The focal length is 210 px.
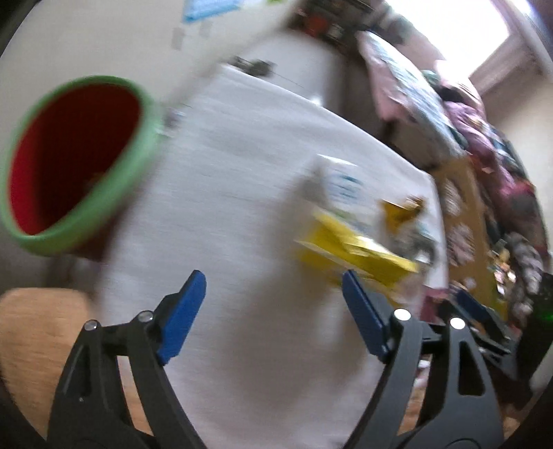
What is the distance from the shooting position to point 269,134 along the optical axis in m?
0.263

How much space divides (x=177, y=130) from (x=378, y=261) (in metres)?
0.253

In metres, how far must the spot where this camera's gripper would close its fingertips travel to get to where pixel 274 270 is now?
0.075

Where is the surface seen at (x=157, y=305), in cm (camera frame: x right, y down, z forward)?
(-10.1, 7.4, 15.0)

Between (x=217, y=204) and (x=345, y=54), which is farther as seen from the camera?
(x=345, y=54)

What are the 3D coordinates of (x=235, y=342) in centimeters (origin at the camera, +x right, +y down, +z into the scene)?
(-3.6, 11.1, 16.4)

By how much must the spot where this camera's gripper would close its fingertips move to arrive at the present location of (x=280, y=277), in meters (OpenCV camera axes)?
(0.005, 0.023, 0.073)

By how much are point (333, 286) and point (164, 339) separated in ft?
0.635

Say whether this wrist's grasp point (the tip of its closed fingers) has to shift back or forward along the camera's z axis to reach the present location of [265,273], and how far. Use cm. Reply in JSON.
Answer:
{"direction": "forward", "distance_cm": 6.9}

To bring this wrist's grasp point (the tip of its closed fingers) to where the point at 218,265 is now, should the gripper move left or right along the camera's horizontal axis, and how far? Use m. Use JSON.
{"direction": "left", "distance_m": 0.052}

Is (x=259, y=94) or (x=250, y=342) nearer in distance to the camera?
(x=250, y=342)

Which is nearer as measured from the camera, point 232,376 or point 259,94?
point 232,376

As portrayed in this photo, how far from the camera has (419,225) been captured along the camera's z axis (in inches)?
10.44

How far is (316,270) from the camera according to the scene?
221 millimetres

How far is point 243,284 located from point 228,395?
113 millimetres

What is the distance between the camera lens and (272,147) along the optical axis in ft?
0.840

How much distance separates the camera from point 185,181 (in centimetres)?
19.9

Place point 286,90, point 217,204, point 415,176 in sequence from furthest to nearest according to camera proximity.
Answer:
point 415,176 > point 286,90 > point 217,204

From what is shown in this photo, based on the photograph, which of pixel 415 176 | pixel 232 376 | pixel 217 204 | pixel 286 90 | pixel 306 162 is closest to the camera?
pixel 232 376

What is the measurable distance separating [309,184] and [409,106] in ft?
1.785

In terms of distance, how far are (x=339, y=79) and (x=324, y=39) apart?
999mm

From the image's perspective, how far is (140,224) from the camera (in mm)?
167

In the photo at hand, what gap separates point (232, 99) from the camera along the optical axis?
26.1cm

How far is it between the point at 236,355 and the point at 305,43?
88.91 inches

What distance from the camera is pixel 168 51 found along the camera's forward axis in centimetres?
44.6

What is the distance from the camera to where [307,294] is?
0.681 feet

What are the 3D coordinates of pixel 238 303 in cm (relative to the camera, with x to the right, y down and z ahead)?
(-3.3, 7.7, 17.9)
